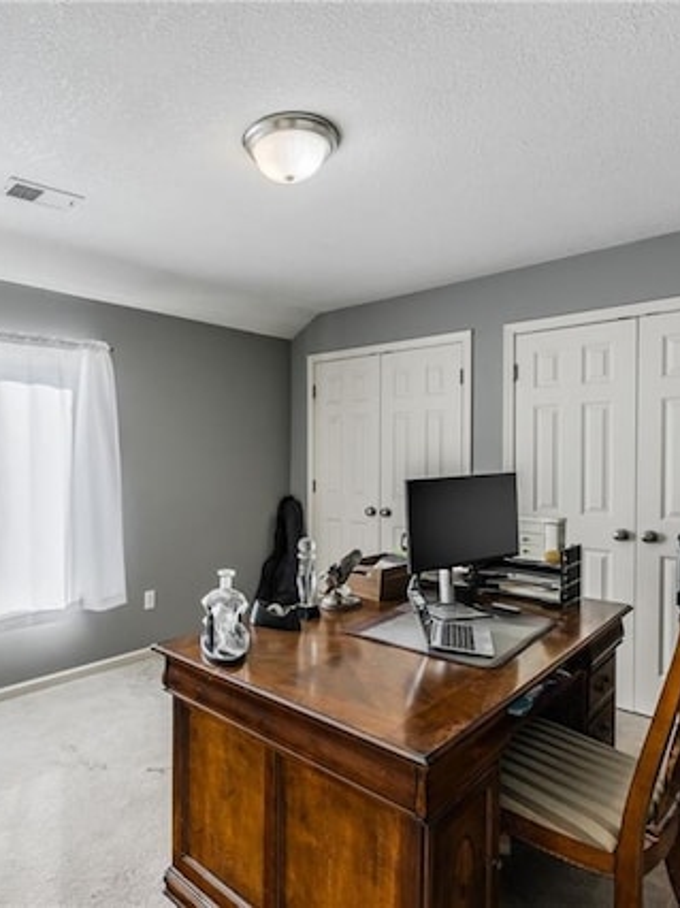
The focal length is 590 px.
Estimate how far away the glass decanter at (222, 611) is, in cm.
161.5
